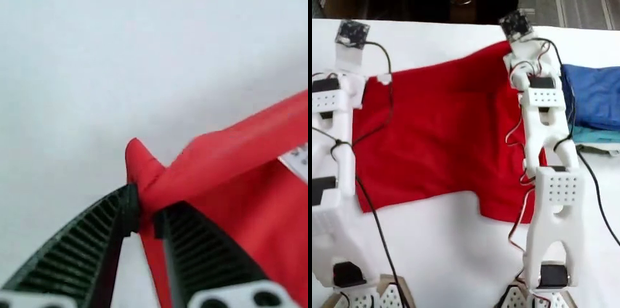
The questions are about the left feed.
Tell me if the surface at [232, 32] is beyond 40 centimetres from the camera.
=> No
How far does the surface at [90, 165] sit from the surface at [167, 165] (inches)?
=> Estimated: 1.9 inches.
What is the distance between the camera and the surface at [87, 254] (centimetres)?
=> Roughly 9.5 centimetres.
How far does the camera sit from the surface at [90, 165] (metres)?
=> Depth: 0.201 metres.
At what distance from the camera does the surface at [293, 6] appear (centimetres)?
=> Its depth is about 19.0 centimetres.
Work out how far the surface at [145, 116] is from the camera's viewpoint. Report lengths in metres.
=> 0.199 metres, roughly.
